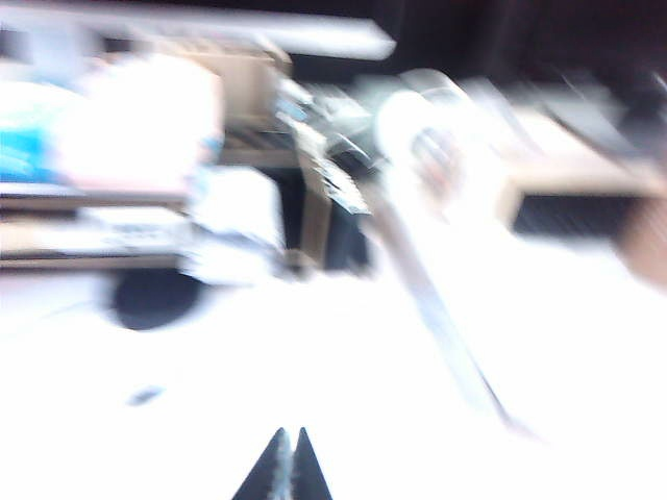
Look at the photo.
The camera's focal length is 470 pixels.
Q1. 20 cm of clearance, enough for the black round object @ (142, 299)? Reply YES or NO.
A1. YES

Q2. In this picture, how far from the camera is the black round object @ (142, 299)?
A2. 47.6 cm

